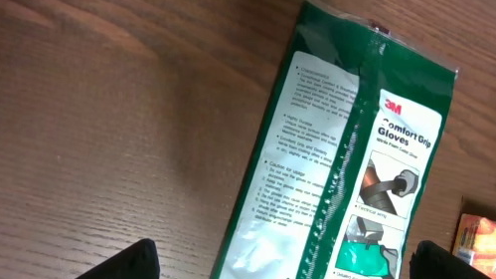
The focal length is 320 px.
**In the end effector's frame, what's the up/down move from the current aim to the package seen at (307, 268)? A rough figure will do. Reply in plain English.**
The vertical component of the package seen at (307, 268)'s offset from the gripper axis, in the wrist image, is 99 millimetres down.

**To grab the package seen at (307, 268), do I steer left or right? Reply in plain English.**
The lateral correction needed for the package seen at (307, 268) is to the right.

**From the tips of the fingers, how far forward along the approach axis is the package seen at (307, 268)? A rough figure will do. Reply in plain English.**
Counting only the direction the gripper points, the package seen at (307, 268) is ahead of the jaw tips by 88 millimetres.

